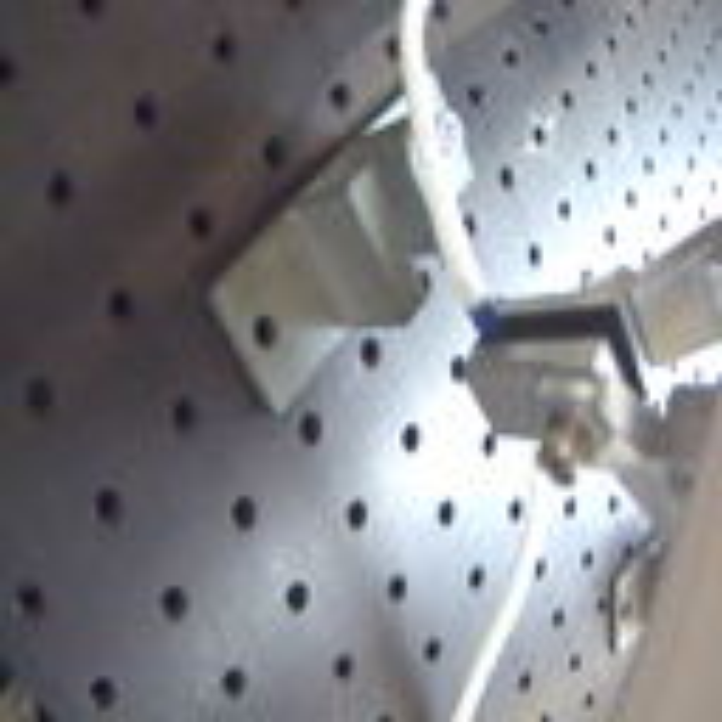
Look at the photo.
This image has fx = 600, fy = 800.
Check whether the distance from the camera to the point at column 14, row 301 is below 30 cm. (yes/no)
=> yes
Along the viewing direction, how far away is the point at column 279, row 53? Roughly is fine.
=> 15 cm
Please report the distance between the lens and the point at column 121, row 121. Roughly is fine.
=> 12 cm
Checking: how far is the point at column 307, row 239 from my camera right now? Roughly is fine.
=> 15 cm
